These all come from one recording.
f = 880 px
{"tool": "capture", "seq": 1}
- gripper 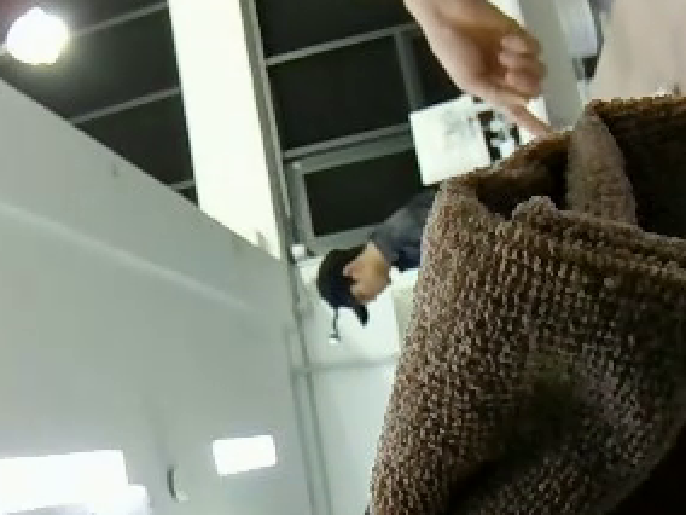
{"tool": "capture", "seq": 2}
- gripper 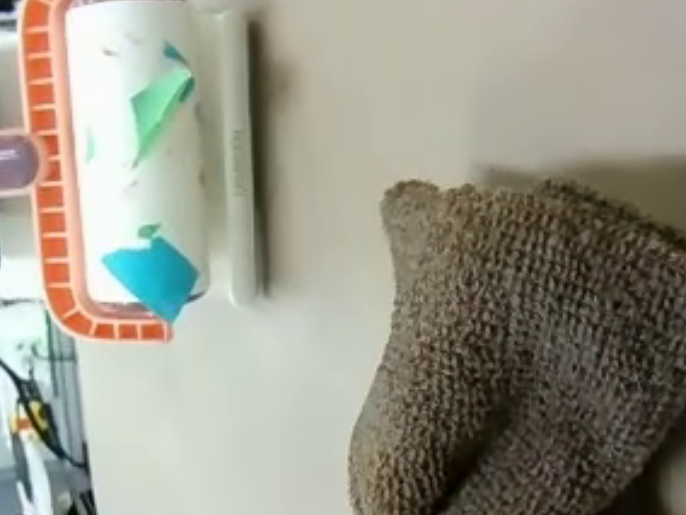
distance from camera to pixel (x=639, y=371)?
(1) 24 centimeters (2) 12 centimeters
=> (2)
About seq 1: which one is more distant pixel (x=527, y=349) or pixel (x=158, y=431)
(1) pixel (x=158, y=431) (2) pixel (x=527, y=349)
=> (1)
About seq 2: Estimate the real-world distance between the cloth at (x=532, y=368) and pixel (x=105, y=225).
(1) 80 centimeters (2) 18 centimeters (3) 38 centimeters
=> (2)
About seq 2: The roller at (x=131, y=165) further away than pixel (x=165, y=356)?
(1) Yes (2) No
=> (2)
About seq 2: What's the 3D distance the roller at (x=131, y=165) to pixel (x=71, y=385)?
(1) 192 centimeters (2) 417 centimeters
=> (1)
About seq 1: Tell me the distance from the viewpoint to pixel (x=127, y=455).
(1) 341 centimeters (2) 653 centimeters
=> (1)
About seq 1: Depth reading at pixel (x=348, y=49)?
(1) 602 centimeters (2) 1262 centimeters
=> (1)
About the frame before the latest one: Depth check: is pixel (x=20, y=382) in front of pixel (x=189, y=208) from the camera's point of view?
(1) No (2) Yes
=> (2)
